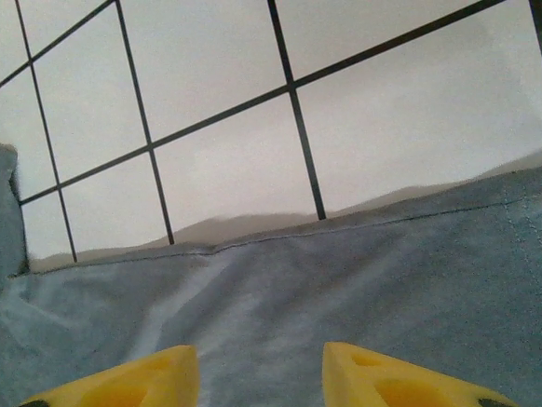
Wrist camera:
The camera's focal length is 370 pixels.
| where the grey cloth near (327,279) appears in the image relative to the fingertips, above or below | above |
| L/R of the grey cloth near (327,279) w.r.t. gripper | right |
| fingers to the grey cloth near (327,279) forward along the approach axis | 3.4 in |
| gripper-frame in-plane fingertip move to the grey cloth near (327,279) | 1.4 in right and 1.3 in down |
